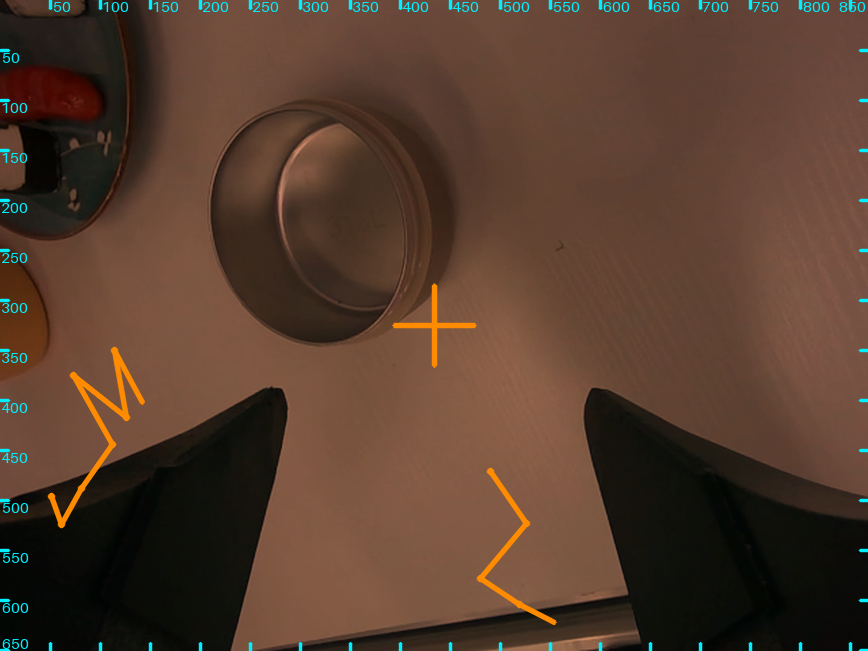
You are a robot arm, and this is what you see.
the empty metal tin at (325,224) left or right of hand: Left
